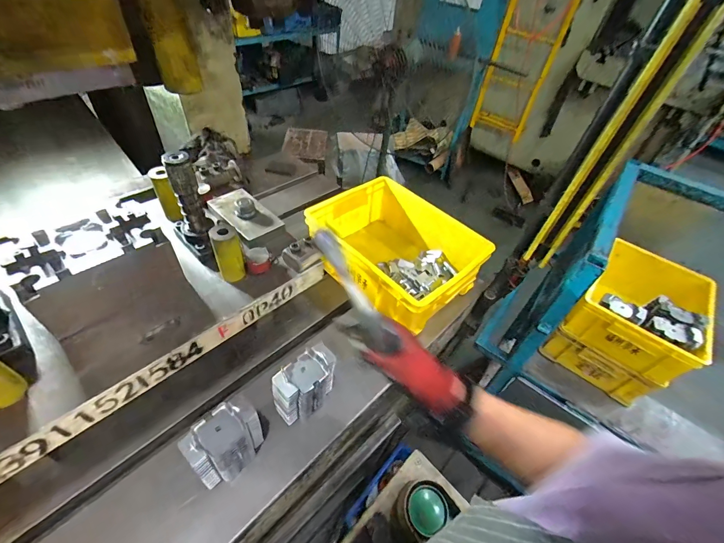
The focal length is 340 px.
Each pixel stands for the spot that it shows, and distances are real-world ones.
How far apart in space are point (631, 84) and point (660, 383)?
687mm

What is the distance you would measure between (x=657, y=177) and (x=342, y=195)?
0.953 meters

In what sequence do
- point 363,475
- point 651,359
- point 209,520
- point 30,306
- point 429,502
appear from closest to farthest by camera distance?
point 30,306
point 209,520
point 429,502
point 651,359
point 363,475

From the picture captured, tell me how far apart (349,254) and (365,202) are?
24.7 cm

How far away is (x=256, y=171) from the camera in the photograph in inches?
41.69

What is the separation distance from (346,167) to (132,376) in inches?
81.34

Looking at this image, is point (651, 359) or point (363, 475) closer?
point (651, 359)

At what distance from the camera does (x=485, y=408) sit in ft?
1.298

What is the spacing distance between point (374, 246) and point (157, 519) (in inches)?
26.32

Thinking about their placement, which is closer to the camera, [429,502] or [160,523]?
[160,523]

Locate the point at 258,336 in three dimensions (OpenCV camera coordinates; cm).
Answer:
(-20.1, 12.6, 65.5)

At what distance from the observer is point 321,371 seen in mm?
497

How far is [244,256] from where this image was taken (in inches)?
22.92

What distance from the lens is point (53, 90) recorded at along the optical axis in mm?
313

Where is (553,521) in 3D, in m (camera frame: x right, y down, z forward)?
(0.129, 0.168, 0.226)

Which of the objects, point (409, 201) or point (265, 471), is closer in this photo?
point (265, 471)

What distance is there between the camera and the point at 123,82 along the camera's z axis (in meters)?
0.341

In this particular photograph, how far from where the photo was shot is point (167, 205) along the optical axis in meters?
0.634

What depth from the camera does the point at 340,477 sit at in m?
0.759

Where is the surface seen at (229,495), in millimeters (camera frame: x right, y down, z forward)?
(-191, 322, 485)

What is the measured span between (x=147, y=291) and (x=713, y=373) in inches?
61.07

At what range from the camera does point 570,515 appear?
0.226 metres

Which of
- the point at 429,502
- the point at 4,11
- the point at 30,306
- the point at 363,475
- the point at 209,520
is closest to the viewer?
the point at 4,11
